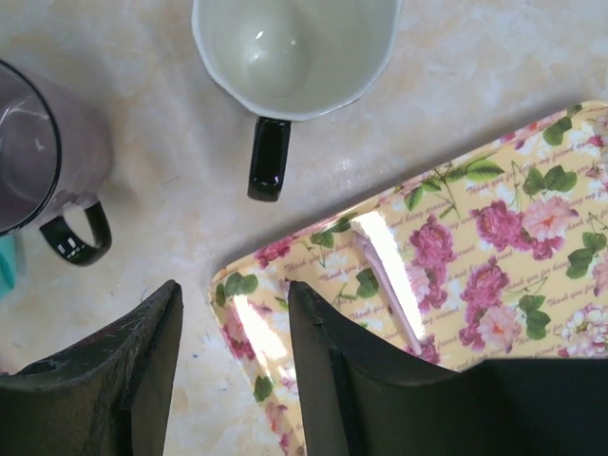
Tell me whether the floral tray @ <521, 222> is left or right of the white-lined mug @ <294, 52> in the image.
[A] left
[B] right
[B]
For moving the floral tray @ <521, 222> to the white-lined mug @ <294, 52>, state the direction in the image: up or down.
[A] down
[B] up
[B]
